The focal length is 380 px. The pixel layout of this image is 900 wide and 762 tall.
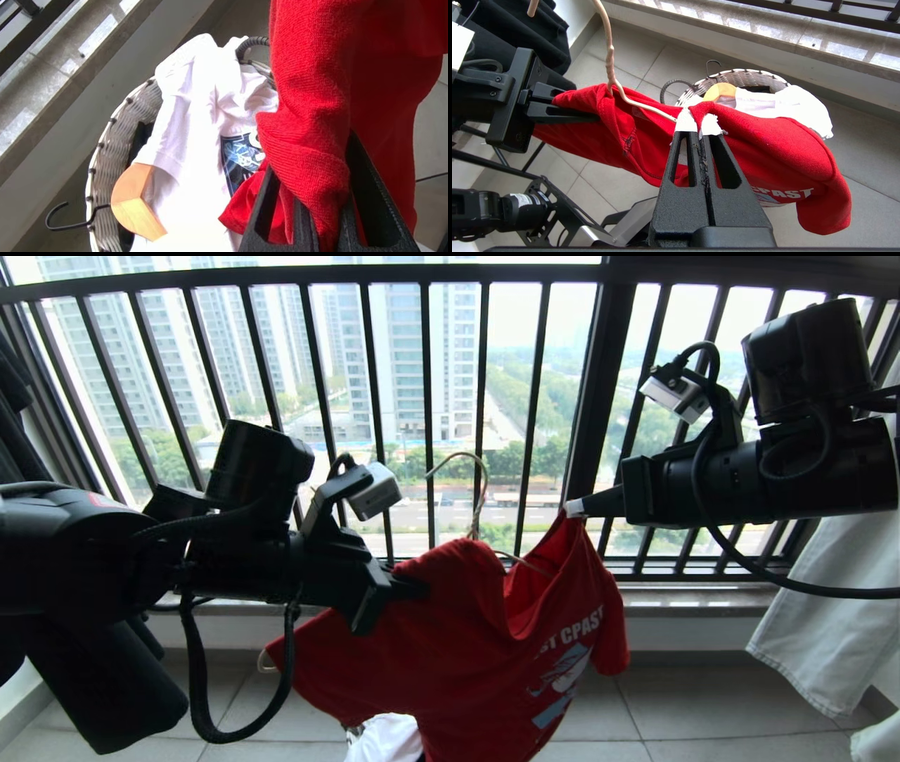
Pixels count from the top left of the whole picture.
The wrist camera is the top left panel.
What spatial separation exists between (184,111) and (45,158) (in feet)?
1.09

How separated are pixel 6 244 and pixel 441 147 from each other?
37.65 inches

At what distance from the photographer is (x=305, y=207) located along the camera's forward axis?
0.281 feet

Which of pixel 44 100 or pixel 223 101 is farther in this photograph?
pixel 44 100

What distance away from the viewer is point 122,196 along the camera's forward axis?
0.55 metres

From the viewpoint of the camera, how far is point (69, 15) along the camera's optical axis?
0.77m

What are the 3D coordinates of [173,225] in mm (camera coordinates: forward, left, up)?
(536, 68, -140)

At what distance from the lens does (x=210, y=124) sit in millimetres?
562

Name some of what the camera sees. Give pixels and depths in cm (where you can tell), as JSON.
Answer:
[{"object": "white garment", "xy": [200, 108], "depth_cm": 57.4}, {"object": "wooden hanger", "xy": [132, 201]}, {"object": "basket", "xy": [106, 167], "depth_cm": 60.2}]

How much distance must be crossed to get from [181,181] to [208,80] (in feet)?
0.51

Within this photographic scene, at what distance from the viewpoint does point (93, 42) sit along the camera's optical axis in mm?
737

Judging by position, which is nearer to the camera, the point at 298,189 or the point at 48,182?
the point at 298,189

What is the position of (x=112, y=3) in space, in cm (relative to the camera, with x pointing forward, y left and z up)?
(76.7, 20.5, 23.0)

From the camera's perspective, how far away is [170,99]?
0.58m

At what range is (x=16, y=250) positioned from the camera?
83.2 centimetres

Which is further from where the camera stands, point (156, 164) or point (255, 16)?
point (255, 16)

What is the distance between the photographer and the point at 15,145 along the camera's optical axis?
685 millimetres

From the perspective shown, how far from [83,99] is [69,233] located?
328mm
